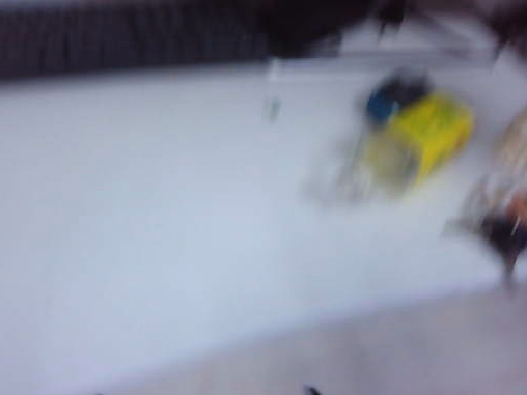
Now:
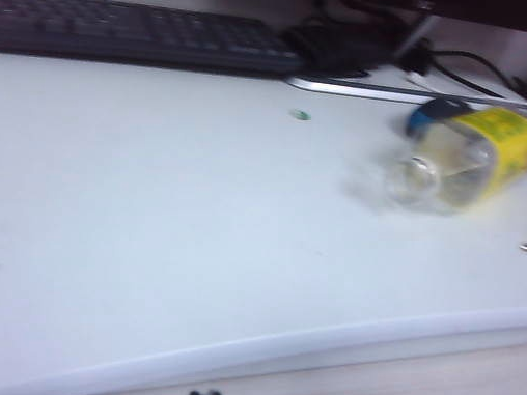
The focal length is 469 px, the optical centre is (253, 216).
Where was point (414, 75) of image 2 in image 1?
[387, 33]
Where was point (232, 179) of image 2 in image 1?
[212, 190]
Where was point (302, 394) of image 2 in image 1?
[269, 351]
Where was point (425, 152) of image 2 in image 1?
[365, 155]
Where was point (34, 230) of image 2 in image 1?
[69, 261]
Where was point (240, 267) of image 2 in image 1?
[216, 273]
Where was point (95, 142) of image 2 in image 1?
[102, 169]
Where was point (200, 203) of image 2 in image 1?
[187, 218]
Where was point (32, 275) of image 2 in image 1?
[73, 298]
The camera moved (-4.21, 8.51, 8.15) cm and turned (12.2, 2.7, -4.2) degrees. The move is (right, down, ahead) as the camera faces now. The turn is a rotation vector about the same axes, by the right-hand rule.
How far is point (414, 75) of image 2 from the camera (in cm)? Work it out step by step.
Same point in image 1: (387, 33)
Lens distortion: small
Corrected for the turn = (387, 33) rotated by (-12.2, -2.7, 4.2) degrees = (365, 151)
Parallax in y = 151 − 75 = 76 px
Pixels from centre = 151 − 216 = -65 px
Depth = (focal length × move down − pixels from centre × move ahead) ÷ parallax = (469 × 8.51 − (-65) × 8.15) ÷ 76 = (3991.19 − (-529.75)) ÷ 76 = 4520.94 ÷ 76 = 59.5 cm
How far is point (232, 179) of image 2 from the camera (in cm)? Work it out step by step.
Same point in image 1: (212, 190)
Lens distortion: small
Corrected for the turn = (212, 190) rotated by (-12.2, -2.7, 4.2) degrees = (187, 287)
Parallax in y = 287 − 179 = 108 px
Pixels from centre = 287 − 216 = 71 px
Depth = (focal length × move down − pixels from centre × move ahead) ÷ parallax = (469 × 8.51 − 71 × 8.15) ÷ 108 = (3991.19 − 578.65) ÷ 108 = 3412.54 ÷ 108 = 31.6 cm
